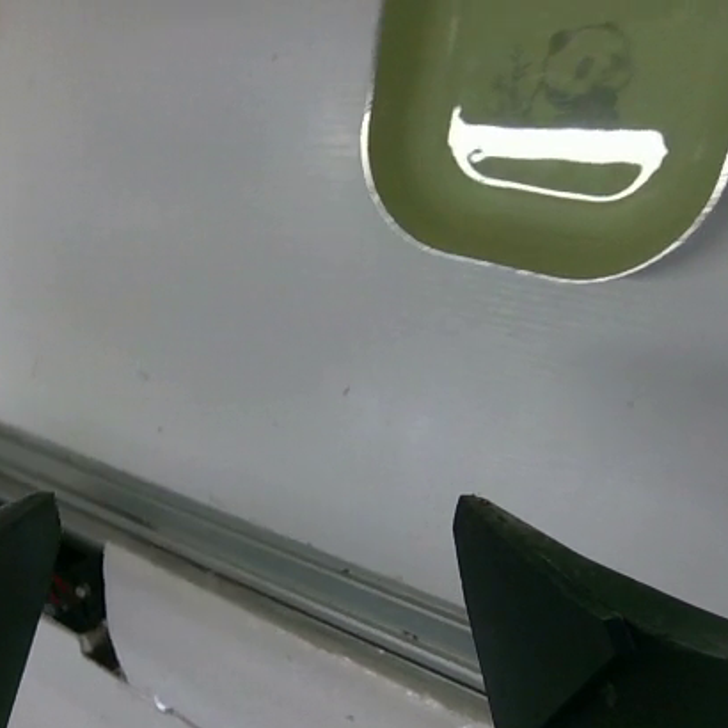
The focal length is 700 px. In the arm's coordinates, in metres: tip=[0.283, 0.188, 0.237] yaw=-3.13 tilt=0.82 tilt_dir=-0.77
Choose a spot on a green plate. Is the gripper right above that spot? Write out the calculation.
Green plate: at (554, 137)
Spot straight below the gripper: (566, 340)
Gap right in the picture: about -0.014 m
Gap up in the picture: about 0.086 m
Picture right, in the arm's axes = (cos(yaw), sin(yaw)) = (cos(-3.13), sin(-3.13)) = (-1.000, -0.012)
Picture up, in the arm's axes = (-sin(yaw), cos(yaw)) = (0.012, -1.000)
Move = gap right * picture right + gap up * picture up = -0.014 * (-1.000, -0.012) + 0.086 * (0.012, -1.000) = (0.015, -0.086) m
New position = tip + move = (0.283, 0.188) + (0.015, -0.086) = (0.298, 0.102) m
Distance to move = sqrt(0.015^2 + (-0.086)^2) = 0.087 m
Lined up (within 0.02 m)? 0.087 >= 0.02, so no
